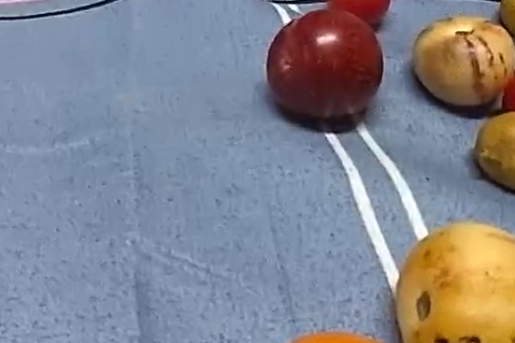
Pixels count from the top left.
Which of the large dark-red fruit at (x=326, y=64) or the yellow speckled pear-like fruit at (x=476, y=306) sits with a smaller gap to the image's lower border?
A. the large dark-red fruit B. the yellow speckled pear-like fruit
B
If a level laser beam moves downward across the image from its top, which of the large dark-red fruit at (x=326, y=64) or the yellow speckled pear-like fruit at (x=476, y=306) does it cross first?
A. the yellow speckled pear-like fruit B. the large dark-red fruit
B
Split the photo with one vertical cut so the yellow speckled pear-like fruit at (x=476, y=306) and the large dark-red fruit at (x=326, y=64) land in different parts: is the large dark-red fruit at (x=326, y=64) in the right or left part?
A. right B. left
B
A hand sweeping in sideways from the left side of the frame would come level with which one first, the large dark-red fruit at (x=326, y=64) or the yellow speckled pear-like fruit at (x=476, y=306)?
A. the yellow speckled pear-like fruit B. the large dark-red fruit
B
